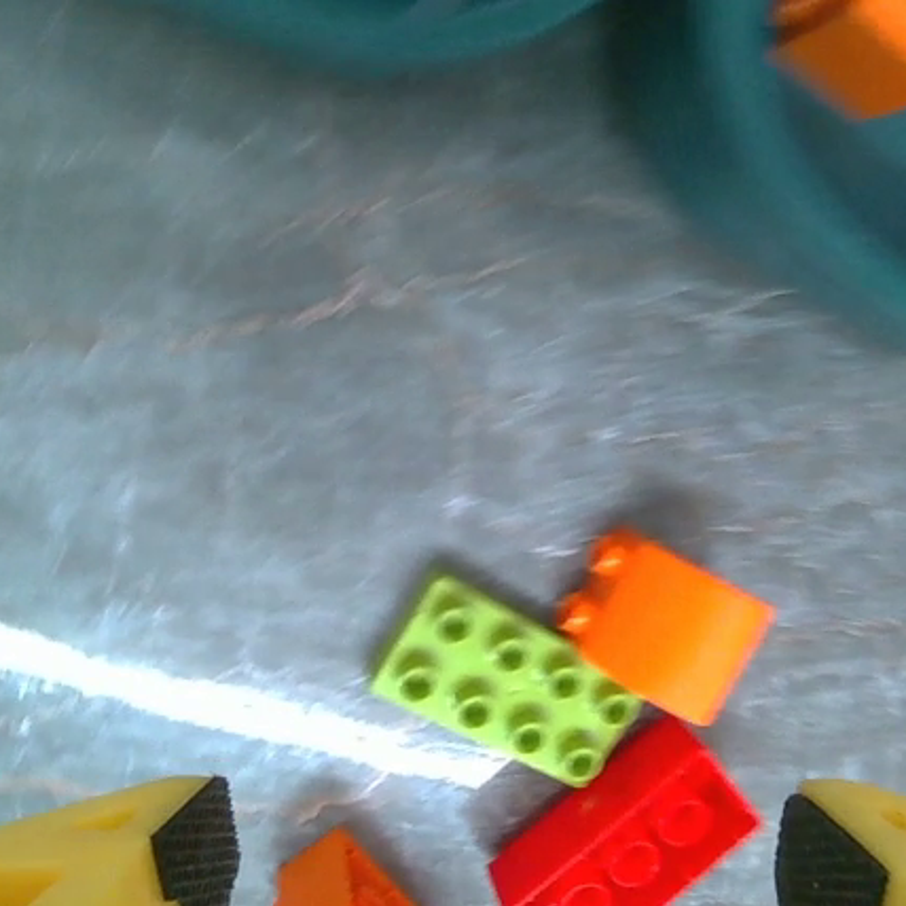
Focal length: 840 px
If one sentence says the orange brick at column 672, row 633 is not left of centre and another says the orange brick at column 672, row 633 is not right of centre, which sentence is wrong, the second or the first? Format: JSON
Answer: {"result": "the second"}
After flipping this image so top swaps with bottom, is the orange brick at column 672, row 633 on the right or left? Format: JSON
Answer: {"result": "right"}
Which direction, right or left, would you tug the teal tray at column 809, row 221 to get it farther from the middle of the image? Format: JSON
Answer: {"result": "right"}
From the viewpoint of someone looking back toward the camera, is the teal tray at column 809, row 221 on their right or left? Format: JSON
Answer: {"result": "left"}
